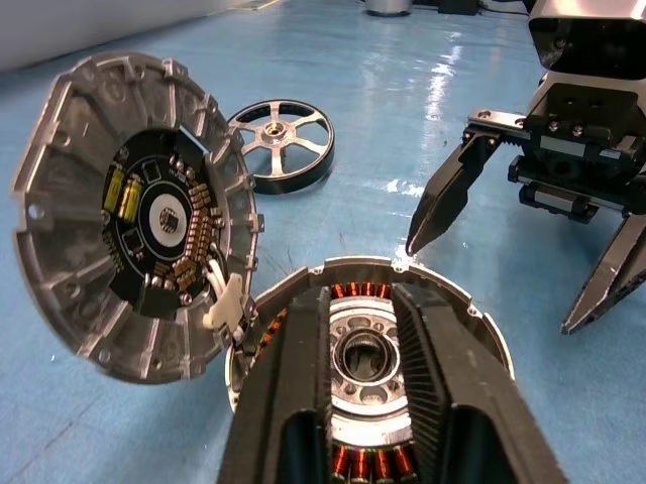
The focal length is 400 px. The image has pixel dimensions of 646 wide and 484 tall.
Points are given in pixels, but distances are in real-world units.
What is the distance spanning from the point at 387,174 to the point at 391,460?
20.1cm

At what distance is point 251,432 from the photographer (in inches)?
2.36

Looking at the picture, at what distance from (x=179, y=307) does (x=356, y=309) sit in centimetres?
6.5

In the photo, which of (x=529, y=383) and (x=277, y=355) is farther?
(x=529, y=383)

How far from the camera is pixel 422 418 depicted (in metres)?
0.073

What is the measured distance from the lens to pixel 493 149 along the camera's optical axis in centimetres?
20.3

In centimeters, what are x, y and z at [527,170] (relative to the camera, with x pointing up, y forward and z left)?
(4.2, 20.9, -10.6)

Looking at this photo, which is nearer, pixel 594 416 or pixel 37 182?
pixel 37 182

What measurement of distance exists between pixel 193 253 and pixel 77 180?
45mm

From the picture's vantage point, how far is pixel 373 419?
0.123 metres

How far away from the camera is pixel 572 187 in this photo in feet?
0.627

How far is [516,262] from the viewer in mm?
214

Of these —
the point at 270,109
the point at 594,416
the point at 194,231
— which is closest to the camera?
the point at 194,231

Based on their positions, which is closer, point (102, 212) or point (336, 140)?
point (102, 212)

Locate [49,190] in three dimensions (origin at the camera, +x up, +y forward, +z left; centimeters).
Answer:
(1.3, 8.2, 5.7)

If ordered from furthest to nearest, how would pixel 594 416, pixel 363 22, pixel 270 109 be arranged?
1. pixel 363 22
2. pixel 270 109
3. pixel 594 416

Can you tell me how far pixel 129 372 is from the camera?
99mm

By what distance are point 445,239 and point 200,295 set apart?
14.7 cm

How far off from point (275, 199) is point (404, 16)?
0.538m

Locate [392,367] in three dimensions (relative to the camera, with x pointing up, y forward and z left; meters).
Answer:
(-0.040, 0.136, -0.023)

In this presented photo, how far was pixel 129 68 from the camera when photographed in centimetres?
10.1

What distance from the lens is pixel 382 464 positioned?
4.45 inches

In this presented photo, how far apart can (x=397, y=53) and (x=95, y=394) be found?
1.551ft
